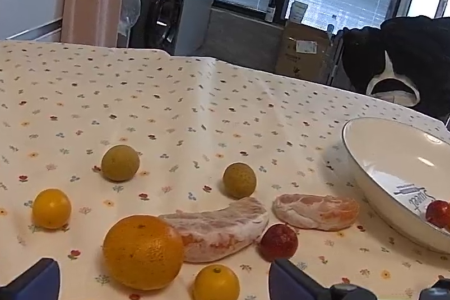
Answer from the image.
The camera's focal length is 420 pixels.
1. Would cropping away the left half of the photo leave the orange at (143, 250) in it? Format: JSON
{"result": "no"}
2. If the arm is centered on the small red fruit at (281, 240) and needs to be centered on the orange at (143, 250), does it move left or right in the camera view? Format: JSON
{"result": "left"}
